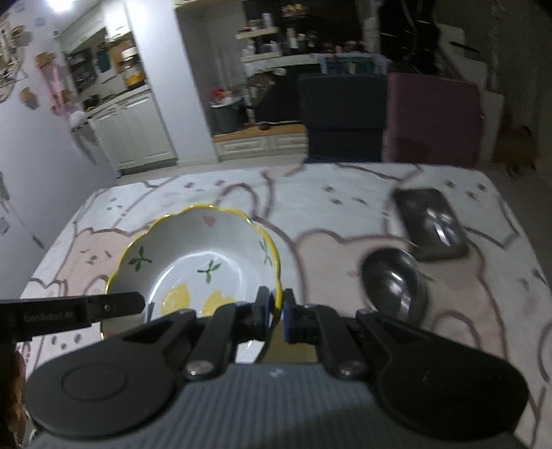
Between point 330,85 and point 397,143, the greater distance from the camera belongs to point 397,143.
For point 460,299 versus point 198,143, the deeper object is point 198,143.
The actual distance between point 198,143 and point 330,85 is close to 1.6 metres.
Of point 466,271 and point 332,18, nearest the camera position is point 466,271.
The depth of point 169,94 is 1.8 metres.
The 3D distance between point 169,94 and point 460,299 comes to 2.3 metres.
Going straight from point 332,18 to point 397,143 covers 1.2 metres.
